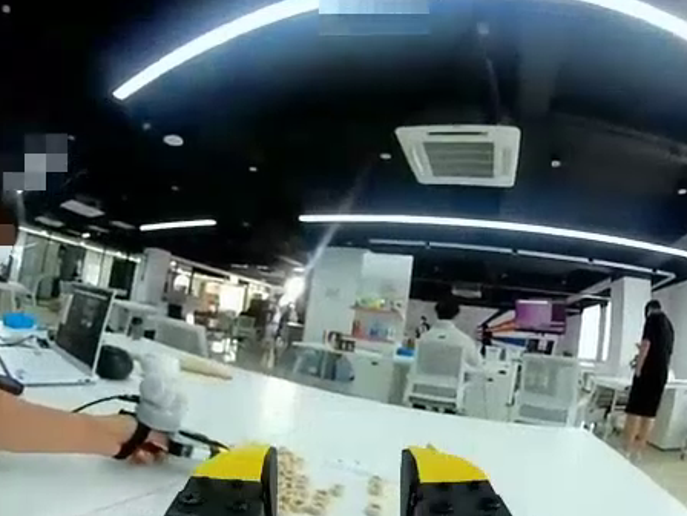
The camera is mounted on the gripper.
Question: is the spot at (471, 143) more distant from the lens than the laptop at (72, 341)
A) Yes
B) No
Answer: A

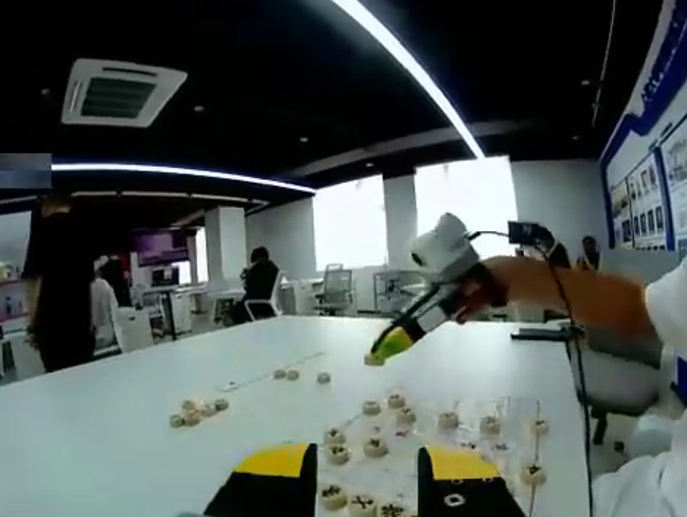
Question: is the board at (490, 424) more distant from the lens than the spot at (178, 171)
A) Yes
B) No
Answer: B

